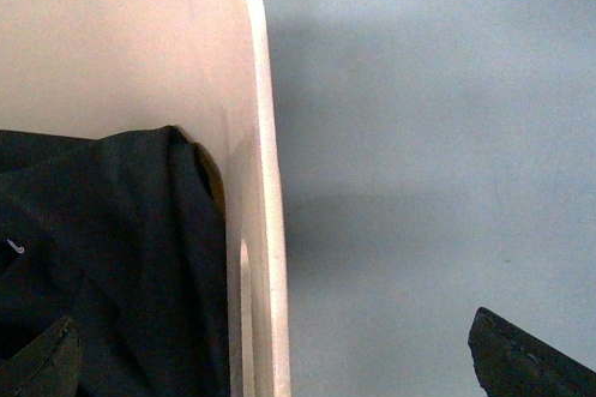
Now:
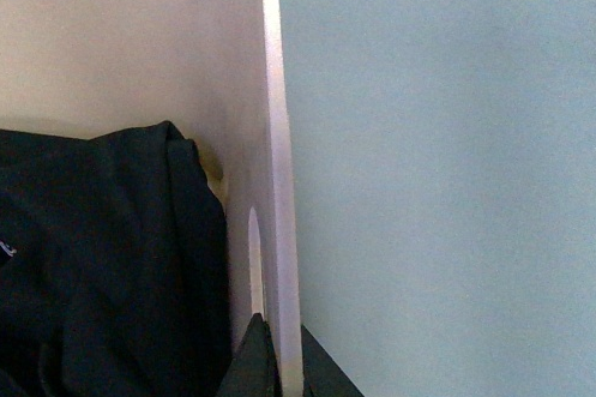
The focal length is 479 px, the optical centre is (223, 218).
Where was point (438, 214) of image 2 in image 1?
[446, 148]
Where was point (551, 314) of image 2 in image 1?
[561, 261]
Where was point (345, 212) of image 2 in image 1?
[344, 144]
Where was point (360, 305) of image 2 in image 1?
[355, 245]
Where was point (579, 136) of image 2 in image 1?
out of view
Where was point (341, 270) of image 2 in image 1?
[335, 207]
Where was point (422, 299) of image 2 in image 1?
[423, 241]
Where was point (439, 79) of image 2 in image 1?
out of view
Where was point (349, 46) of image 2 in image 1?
out of view
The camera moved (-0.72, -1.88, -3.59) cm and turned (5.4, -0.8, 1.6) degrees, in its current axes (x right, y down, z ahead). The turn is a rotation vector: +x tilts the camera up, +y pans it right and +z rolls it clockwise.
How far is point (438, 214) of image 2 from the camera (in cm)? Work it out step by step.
In image 1: (446, 148)
Lens distortion: small
Corrected for the turn = (446, 148) rotated by (-5.4, 0.8, -1.6) degrees = (451, 187)
Shift in y = 187 - 214 = -27 px
Pixels from centre = 187 - 218 = -31 px
Depth = (focal length · move down - pixels from centre · move ahead) / shift = (479 · (-1.88) - (-31) · (-3.59)) / (-27) = (-900.52 - 111.29) / (-27) = -1011.81 / (-27) = 37.5 cm
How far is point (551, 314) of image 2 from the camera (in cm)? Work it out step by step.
In image 1: (561, 261)
Lens distortion: small
Corrected for the turn = (561, 261) rotated by (-5.4, 0.8, -1.6) degrees = (577, 298)
Shift in x = 577 - 551 = 26 px
Pixels from centre = 577 - 223 = 354 px
Depth = (focal length · move right - pixels from centre · move ahead) / shift = (479 · (-0.72) - 354 · (-3.59)) / 26 = (-344.88 - (-1270.86)) / 26 = 925.98 / 26 = 35.6 cm
